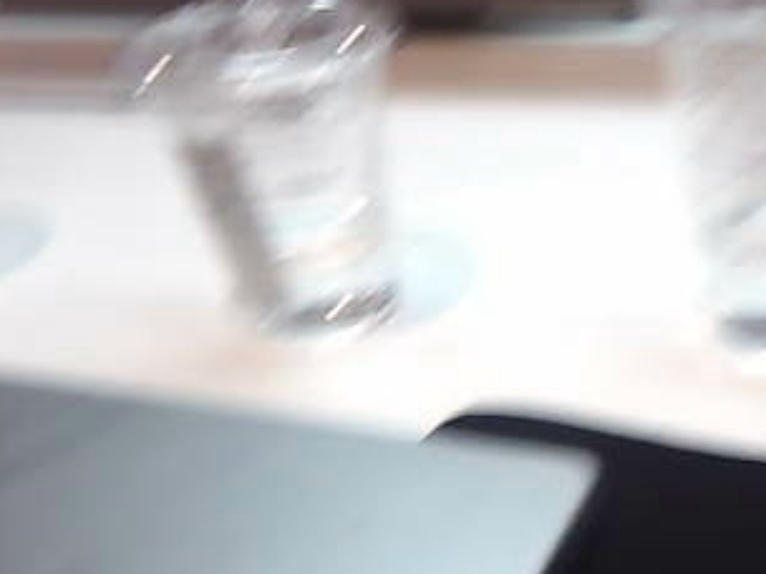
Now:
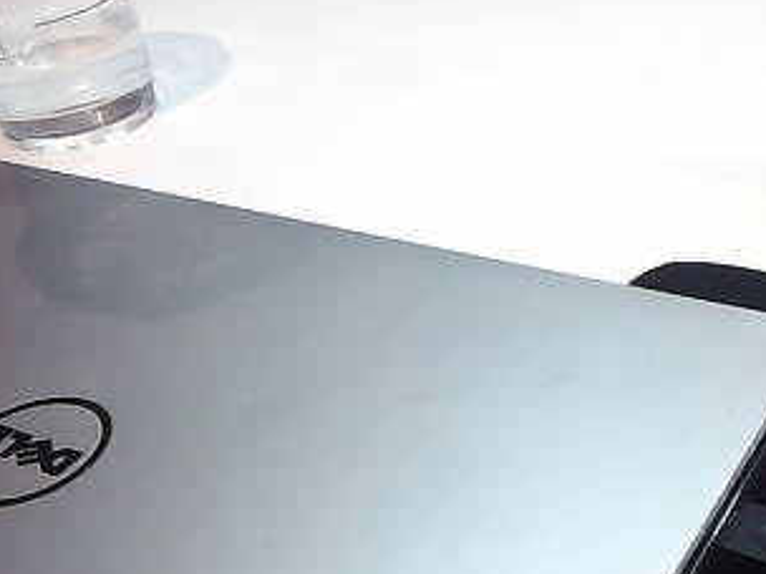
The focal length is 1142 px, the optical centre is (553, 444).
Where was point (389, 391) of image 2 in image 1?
[196, 550]
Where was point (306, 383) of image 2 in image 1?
[114, 548]
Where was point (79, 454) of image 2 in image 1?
out of view
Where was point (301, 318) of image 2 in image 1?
[111, 484]
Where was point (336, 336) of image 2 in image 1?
[146, 499]
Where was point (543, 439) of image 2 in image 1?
out of view
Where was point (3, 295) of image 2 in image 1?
out of view
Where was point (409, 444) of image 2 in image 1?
out of view
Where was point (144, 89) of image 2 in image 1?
out of view
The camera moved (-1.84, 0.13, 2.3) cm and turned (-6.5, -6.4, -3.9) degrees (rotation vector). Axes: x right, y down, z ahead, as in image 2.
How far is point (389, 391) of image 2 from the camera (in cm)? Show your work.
In image 1: (196, 550)
Lens distortion: small
With the camera's turn undone = (196, 550) rotated by (6.5, 6.4, 3.9) degrees = (331, 399)
Disparity in x = 331 − 389 = -58 px
Pixels from centre = 331 − 553 = -222 px
Depth = (focal length × move right − pixels from centre × move ahead) / disparity = (1142 × (-1.84) − (-222) × 2.3) / (-58) = (-2101.28 − (-510.6)) / (-58) = -1590.68 / (-58) = 27.4 cm
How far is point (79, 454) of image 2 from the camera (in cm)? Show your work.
In image 1: out of view, so can't triangulate
Estimated depth ≈ 27.2 cm
